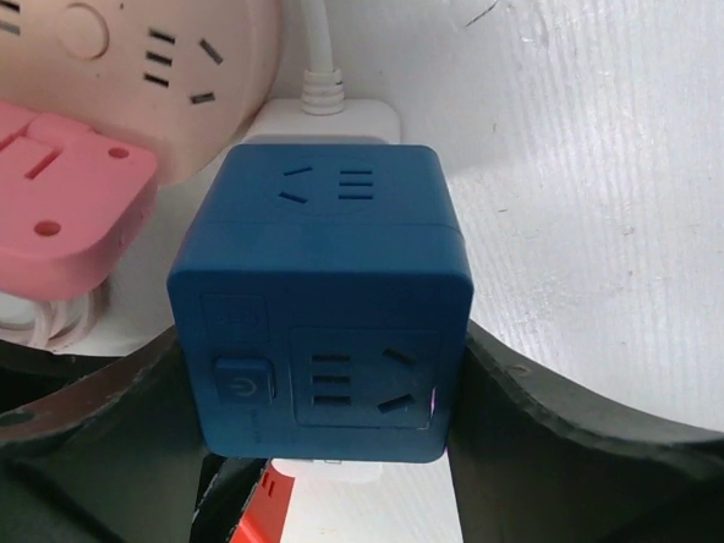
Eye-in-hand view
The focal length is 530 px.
The blue cube socket at (321, 286) — how wide is it in reality (cm)? Just the number. Answer: 5.7
distance camera the blue cube socket at (321, 286)
Report lengths in cm. Just the number. Answer: 9.7
